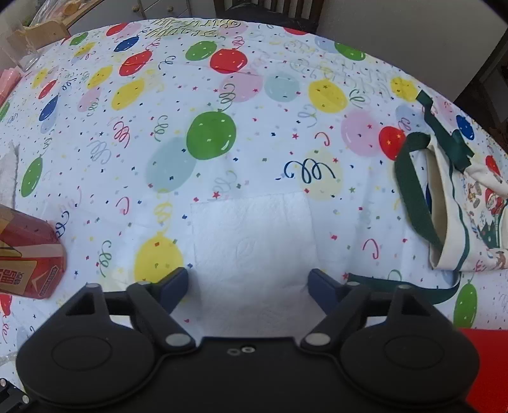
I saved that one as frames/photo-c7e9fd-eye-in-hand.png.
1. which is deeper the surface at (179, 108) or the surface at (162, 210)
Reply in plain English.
The surface at (179, 108) is further away.
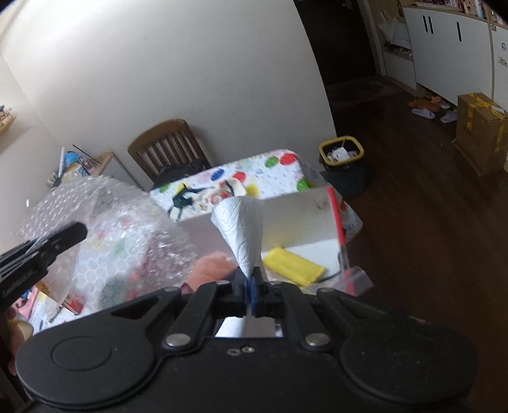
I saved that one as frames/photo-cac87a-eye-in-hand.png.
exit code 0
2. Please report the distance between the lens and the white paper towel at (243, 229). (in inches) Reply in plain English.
That's 5.6 inches.
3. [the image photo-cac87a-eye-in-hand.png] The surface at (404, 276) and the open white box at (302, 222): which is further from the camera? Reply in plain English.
I think the surface at (404, 276).
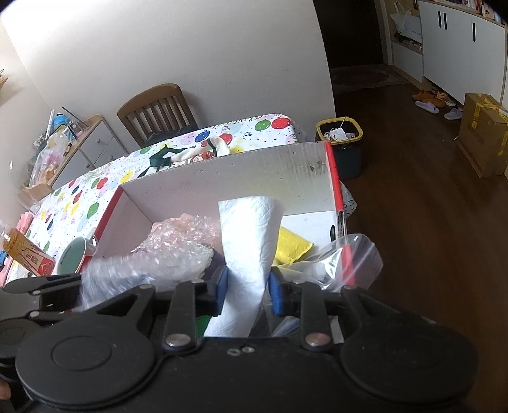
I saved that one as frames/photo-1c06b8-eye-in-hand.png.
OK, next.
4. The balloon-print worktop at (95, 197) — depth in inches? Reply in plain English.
Its depth is about 20.2 inches.
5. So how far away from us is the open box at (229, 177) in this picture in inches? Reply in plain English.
Looks like 10.0 inches.
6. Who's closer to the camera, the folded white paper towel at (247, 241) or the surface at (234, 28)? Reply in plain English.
That's the folded white paper towel at (247, 241).
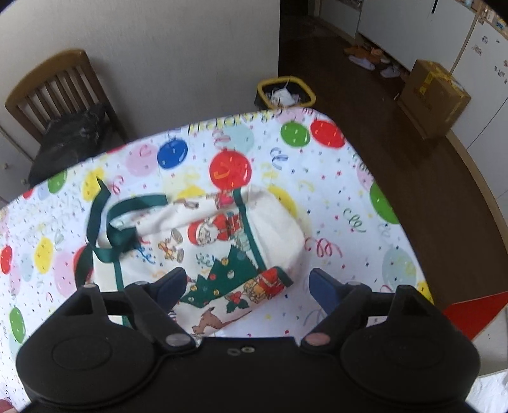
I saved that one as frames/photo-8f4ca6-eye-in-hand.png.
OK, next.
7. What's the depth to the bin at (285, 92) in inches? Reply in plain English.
Roughly 36.8 inches.
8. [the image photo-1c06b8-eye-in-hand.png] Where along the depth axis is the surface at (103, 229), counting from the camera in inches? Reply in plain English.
9.7 inches.
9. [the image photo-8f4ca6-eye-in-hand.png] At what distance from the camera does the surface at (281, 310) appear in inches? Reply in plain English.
Somewhere near 7.1 inches.
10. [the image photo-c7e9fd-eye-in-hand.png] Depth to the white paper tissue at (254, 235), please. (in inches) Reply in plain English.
About 6.3 inches.
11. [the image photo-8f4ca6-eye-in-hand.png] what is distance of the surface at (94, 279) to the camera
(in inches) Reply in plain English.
I'd say 7.5 inches.
